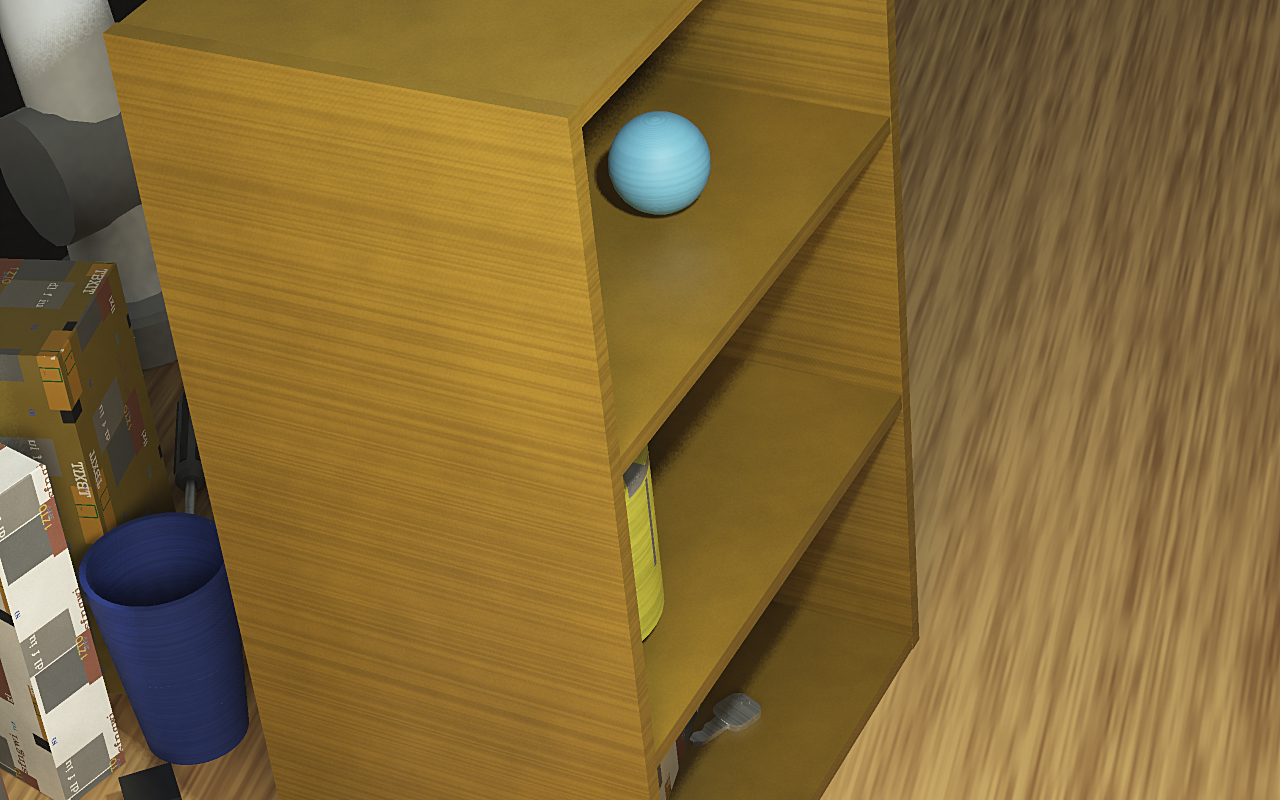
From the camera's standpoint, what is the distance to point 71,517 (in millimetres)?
1251

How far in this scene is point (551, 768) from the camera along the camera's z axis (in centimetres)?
105.7

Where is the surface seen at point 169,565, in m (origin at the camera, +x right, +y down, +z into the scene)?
(-0.215, 0.076, 1.269)

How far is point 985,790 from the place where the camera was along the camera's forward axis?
3.979ft

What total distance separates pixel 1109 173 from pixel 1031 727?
1.539ft

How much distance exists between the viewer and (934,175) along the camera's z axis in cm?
162.2

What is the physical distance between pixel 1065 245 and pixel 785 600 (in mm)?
345

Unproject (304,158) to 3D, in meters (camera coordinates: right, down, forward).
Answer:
(-0.112, -0.081, 0.930)

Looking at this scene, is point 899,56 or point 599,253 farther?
point 899,56

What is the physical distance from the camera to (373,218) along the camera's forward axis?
931 millimetres

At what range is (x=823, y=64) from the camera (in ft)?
3.68

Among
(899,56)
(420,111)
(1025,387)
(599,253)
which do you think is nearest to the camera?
(420,111)

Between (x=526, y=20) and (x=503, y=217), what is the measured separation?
6.9cm

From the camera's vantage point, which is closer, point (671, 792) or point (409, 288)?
point (409, 288)

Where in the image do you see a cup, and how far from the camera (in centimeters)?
(174,640), 121.7 centimeters

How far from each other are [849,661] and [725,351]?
158mm

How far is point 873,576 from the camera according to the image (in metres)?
1.27

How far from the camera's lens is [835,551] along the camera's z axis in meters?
1.28
